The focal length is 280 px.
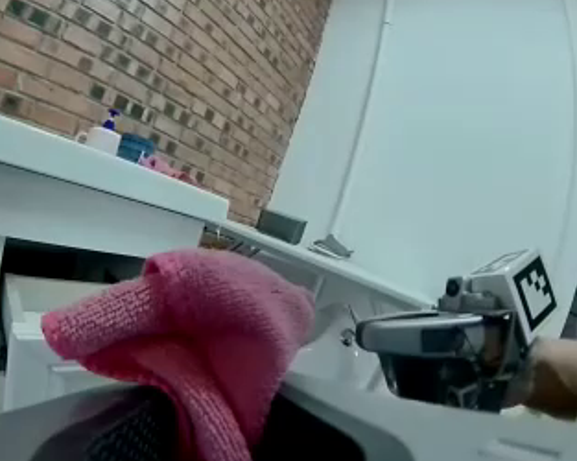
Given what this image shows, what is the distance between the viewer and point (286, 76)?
4.381ft

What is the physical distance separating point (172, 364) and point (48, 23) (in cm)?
90.1

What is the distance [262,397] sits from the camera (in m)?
0.081

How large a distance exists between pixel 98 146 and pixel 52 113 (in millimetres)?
261

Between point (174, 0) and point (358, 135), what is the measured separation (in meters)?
0.976

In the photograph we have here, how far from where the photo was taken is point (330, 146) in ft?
4.597

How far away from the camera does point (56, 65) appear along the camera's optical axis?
0.504 metres

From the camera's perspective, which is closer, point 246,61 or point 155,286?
point 155,286

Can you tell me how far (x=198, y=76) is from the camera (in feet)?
2.981

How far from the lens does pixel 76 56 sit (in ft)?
1.777

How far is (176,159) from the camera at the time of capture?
939 millimetres

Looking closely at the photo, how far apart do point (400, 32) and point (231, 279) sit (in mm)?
1712

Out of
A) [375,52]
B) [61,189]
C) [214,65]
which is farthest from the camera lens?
[375,52]

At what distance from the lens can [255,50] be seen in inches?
43.62

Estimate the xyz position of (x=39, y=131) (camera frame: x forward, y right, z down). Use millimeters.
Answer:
(217, -268, -115)

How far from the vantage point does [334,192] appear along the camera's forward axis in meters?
1.353

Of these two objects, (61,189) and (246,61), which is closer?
(61,189)

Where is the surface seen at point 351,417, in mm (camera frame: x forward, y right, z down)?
(71, 20, 50)

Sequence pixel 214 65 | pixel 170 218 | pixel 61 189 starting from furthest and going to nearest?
pixel 214 65, pixel 170 218, pixel 61 189

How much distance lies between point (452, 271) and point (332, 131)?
0.834 m

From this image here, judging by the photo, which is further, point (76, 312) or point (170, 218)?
point (170, 218)

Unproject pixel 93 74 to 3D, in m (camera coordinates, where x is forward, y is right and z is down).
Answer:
(0.600, -0.530, -0.463)

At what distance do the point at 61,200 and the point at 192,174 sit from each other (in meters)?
0.763
